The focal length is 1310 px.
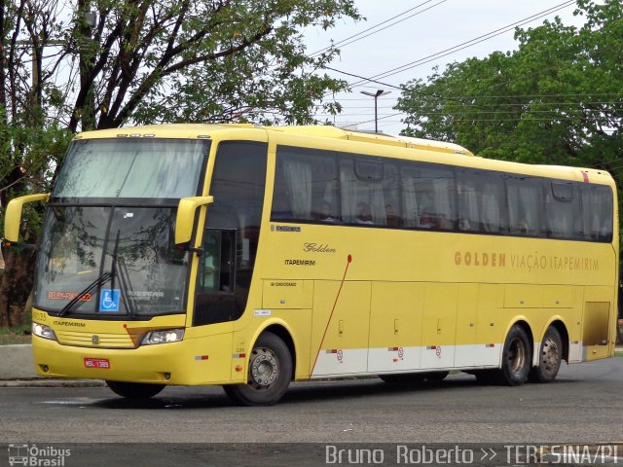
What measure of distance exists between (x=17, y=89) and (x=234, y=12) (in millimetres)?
4632

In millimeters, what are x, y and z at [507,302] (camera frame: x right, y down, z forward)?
(3353, 1173, 22469)

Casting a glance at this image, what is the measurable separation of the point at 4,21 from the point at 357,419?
1413 cm

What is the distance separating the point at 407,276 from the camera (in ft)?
65.4

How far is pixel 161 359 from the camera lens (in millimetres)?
15695

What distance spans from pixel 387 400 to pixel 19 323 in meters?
12.7

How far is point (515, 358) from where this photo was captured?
22.9 meters

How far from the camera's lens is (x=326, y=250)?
18.2 m

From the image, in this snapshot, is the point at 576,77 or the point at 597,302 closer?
the point at 597,302

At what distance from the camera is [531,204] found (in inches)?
906

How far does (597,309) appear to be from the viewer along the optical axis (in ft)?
82.3

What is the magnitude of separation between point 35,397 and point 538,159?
4288cm

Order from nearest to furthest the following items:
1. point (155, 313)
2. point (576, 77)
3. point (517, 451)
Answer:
point (517, 451) < point (155, 313) < point (576, 77)

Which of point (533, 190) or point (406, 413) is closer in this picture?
point (406, 413)

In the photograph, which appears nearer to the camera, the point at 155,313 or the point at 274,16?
the point at 155,313

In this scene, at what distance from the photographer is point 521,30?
62344mm

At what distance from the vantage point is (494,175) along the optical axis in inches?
874

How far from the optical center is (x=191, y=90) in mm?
27984

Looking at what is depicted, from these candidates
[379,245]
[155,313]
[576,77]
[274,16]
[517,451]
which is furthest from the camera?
[576,77]

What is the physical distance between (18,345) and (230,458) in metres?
10.8

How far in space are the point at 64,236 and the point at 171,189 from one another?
59.5 inches

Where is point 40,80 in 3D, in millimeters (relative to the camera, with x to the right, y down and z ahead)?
(-5514, -3118, 26734)

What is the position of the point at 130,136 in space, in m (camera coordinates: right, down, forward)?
(-2.31, -1.24, 16.81)
